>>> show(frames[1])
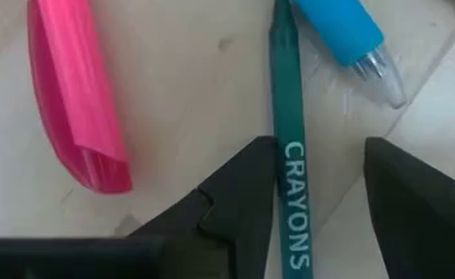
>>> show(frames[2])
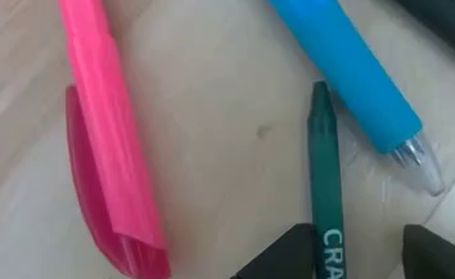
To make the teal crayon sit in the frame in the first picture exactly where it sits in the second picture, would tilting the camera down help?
no
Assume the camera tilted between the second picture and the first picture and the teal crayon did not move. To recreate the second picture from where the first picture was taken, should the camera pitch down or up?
up
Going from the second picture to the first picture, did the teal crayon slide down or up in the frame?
up
